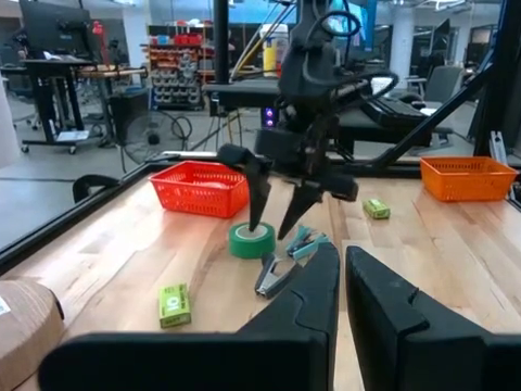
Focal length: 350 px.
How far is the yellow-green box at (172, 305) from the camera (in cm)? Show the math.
True span ≈ 2.9 cm
Opposite edges: (158, 306), (189, 304)
Span in the image = √((189 − 158)² + (306 − 304)²) = 31 px
Depth = focal length × true span / span in the image = 350 × 2.9 / 31 = 32.7 cm
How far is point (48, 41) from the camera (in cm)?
287.0
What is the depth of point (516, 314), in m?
0.36
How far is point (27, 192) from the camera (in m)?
2.38
